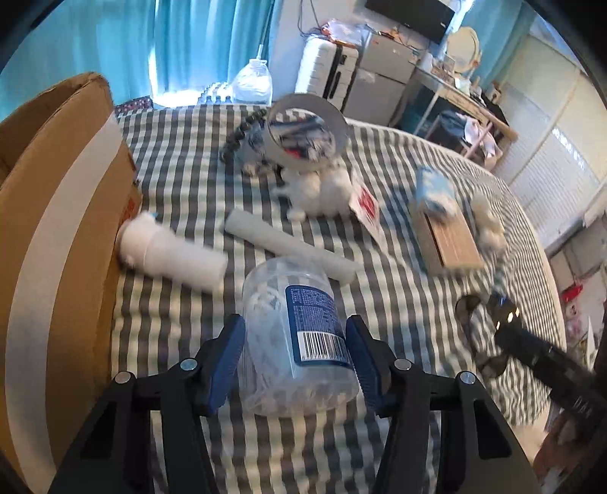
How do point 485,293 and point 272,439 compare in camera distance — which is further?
point 485,293

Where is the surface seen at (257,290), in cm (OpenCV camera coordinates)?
(-2.2, 1.8, 12.7)

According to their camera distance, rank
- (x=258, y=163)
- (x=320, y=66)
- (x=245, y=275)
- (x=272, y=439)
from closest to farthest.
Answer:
(x=272, y=439)
(x=245, y=275)
(x=258, y=163)
(x=320, y=66)

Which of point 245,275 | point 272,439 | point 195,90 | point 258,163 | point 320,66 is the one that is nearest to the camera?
point 272,439

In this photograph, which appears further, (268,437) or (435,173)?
(435,173)

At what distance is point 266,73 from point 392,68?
32.38 inches

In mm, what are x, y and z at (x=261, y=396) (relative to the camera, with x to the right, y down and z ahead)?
(-16, 62, 90)

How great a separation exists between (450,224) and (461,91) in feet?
5.932

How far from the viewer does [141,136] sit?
22.7 centimetres

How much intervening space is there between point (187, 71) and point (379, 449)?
213.4cm

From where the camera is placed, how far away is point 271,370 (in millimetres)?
93

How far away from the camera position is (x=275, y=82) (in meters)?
1.393

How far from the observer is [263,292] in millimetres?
124

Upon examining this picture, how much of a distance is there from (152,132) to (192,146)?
7.4 centimetres

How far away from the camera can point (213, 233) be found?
0.204 m

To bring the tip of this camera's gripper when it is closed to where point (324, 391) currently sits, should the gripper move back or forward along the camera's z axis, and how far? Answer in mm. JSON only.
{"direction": "back", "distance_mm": 37}

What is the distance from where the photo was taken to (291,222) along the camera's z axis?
0.226 metres

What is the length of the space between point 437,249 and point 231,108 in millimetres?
316

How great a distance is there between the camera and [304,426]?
0.142 meters

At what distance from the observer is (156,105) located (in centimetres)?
119.1

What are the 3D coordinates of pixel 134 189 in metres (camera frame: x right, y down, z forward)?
(-0.158, -0.066, 0.178)

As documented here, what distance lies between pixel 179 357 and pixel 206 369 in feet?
0.343

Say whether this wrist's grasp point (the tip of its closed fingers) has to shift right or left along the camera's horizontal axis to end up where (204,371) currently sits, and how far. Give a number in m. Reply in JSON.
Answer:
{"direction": "left", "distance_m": 0.033}

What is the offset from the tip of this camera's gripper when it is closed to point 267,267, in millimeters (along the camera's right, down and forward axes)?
(-18, -29, 6)

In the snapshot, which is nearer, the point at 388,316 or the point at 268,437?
the point at 268,437

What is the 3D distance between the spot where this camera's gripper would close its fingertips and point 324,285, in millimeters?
25
